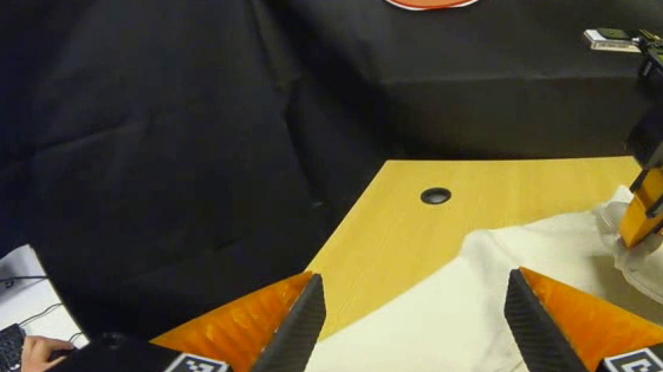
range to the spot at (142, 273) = 31.5 inches
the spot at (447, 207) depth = 23.3 inches
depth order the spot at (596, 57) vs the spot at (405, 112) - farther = the spot at (405, 112)
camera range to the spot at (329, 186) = 36.7 inches
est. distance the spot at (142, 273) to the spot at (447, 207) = 27.8 inches
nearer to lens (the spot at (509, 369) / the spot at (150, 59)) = the spot at (509, 369)
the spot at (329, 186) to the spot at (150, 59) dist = 20.8 inches
